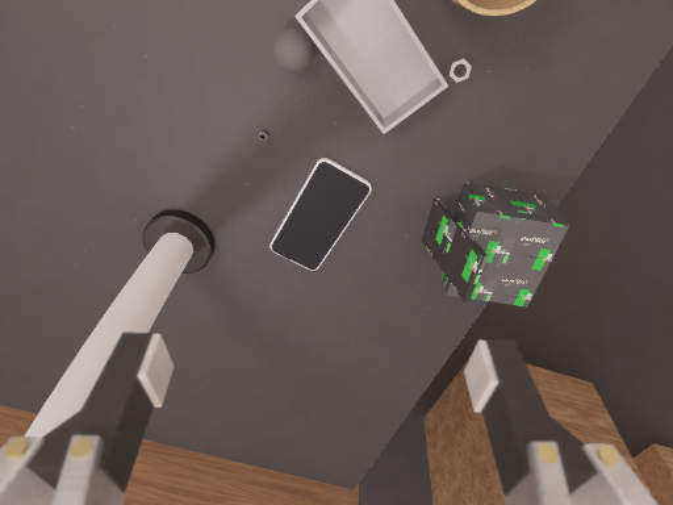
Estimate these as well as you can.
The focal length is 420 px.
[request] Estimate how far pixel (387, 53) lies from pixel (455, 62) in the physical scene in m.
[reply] 0.07
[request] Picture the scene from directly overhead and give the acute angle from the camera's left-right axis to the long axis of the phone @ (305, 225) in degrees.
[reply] 60
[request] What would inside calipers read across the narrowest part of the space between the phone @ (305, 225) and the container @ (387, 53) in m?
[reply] 0.07
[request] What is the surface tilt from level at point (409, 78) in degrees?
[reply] 0
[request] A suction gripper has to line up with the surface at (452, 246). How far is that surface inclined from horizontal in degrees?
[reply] 73
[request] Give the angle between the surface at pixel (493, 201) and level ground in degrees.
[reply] 90
